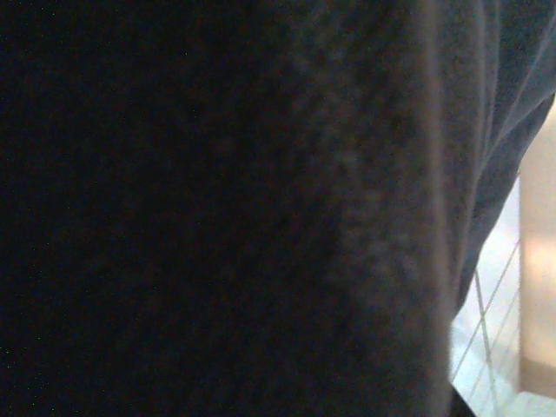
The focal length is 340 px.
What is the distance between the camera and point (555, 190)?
31.1 cm

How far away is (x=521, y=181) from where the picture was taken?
319 millimetres

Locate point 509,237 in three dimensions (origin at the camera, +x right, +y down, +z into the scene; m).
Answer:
(0.225, 0.026, 0.329)

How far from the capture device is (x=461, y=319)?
0.282 m

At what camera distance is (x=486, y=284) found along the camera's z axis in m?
0.311

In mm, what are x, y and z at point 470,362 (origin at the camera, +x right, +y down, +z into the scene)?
(193, 151, 338)

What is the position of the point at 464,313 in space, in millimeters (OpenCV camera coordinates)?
(157, 86, 284)

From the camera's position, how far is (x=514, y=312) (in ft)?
1.445

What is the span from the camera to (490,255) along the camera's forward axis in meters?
0.298

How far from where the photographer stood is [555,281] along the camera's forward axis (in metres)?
0.401

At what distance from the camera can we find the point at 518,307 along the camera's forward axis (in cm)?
44.9

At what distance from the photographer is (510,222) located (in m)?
0.318
